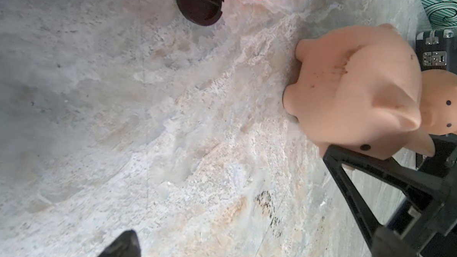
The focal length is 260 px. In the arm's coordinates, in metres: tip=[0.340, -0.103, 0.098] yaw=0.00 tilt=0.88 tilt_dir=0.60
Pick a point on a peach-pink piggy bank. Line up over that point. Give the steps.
Peach-pink piggy bank: at (351, 100)
Spot straight below the gripper: (150, 177)
Error right in the picture ≈ 0.130 m
Error up in the picture ≈ 0.042 m
Picture right, in the arm's axes = (cos(yaw), sin(yaw)) = (cos(0.00), sin(0.00)) = (1.000, 0.000)
Picture up, in the arm's axes = (-sin(yaw), cos(yaw)) = (0.000, 1.000)
Move = error right × picture right + error up × picture up = 0.130 × (1.000, 0.000) + 0.042 × (0.000, 1.000) = (0.130, 0.042) m
Goal = tip + move = (0.340, -0.103) + (0.130, 0.042) = (0.470, -0.061) m
Distance to move = √(0.130² + 0.042²) = 0.137 m
Lined up before the move (within 0.02 m)? 0.137 ≥ 0.02, so no
